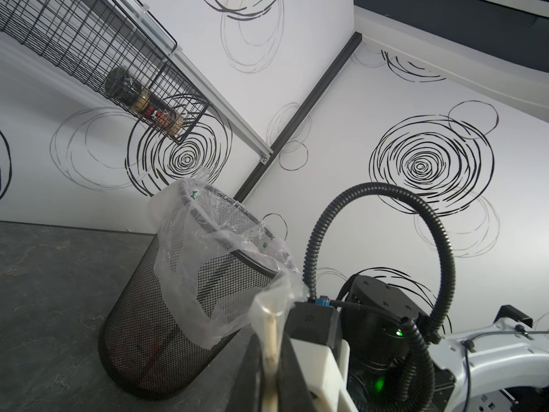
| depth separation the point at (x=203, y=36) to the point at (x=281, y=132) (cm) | 41.7 |
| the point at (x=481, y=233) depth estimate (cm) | 65.6 |
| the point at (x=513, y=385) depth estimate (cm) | 29.2 |
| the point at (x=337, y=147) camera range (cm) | 84.9 |
